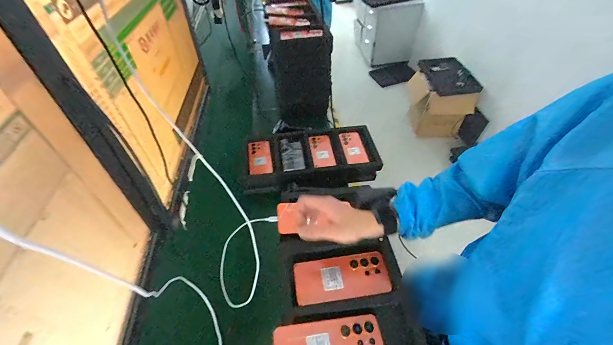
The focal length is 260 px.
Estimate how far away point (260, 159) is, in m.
0.954
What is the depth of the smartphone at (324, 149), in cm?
97.2
